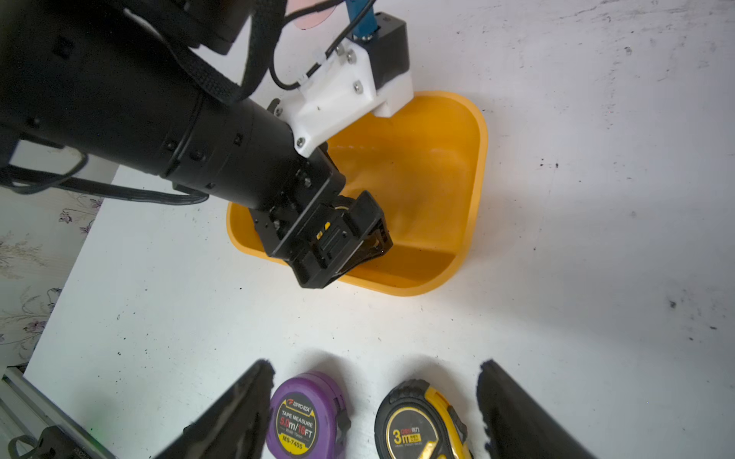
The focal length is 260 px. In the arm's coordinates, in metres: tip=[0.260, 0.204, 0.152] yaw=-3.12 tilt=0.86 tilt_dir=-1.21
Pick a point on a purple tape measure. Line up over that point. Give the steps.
Purple tape measure: at (310, 421)
Where the gripper would land: (430, 347)
Gap right in the image ≈ -0.096 m
Gap up in the image ≈ -0.053 m
Image right, in the arm's axes = (cos(yaw), sin(yaw)) = (cos(-3.12), sin(-3.12)) = (-1.000, -0.022)
Image up, in the arm's axes = (-sin(yaw), cos(yaw)) = (0.022, -1.000)
Move = gap right * image right + gap up * image up = -0.096 * (-1.000, -0.022) + (-0.053) * (0.022, -1.000) = (0.095, 0.055) m
Goal = tip + move = (0.260, 0.204) + (0.095, 0.055) = (0.355, 0.259) m
Distance to move = sqrt(0.095^2 + 0.055^2) = 0.110 m
Already lined up (within 0.02 m)? 0.110 >= 0.02, so no
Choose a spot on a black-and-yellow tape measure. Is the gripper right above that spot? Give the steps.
Black-and-yellow tape measure: at (419, 427)
Where the gripper would land: (430, 347)
Gap right in the image ≈ -0.006 m
Gap up in the image ≈ -0.046 m
Image right, in the arm's axes = (cos(yaw), sin(yaw)) = (cos(-3.12), sin(-3.12)) = (-1.000, -0.022)
Image up, in the arm's axes = (-sin(yaw), cos(yaw)) = (0.022, -1.000)
Move = gap right * image right + gap up * image up = -0.006 * (-1.000, -0.022) + (-0.046) * (0.022, -1.000) = (0.005, 0.046) m
Goal = tip + move = (0.260, 0.204) + (0.005, 0.046) = (0.265, 0.250) m
Distance to move = sqrt(0.005^2 + 0.046^2) = 0.046 m
Lined up (within 0.02 m)? 0.046 >= 0.02, so no
